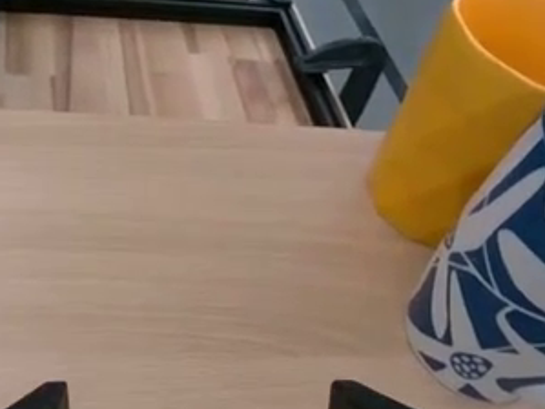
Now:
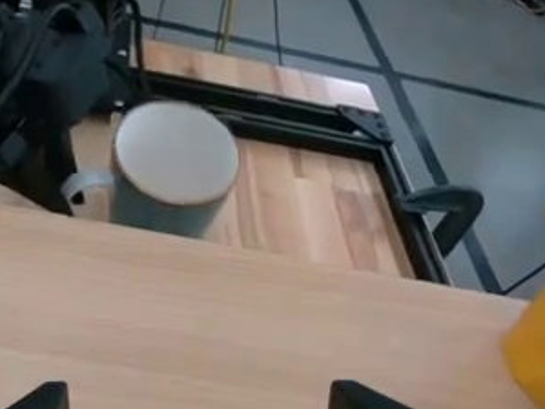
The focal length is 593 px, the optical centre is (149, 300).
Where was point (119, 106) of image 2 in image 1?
out of view
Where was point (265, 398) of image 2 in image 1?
[107, 261]
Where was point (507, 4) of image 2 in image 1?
out of view
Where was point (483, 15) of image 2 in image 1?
out of view
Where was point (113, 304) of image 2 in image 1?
out of view
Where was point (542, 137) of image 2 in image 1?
out of view
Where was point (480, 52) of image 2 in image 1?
out of view
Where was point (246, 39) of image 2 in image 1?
out of view
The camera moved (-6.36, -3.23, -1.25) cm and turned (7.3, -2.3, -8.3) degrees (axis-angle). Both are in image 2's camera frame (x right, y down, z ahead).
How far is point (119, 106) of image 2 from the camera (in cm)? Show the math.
Match in image 1: out of view, so can't triangulate
Estimated depth ≈ 64.3 cm
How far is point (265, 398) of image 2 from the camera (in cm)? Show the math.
Match in image 1: (107, 261)
Lens distortion: small
Corrected for the turn = (107, 261) rotated by (-7.3, 2.3, 8.3) degrees = (131, 332)
Shift in x = 131 - 265 = -134 px
Pixels from centre = 131 - 149 = -18 px
Depth = (focal length × move right - pixels from centre × move ahead) / shift = (593 × (-6.36) - (-18) × (-1.25)) / (-134) = (-3771.48 - 22.5) / (-134) = -3793.98 / (-134) = 28.3 cm
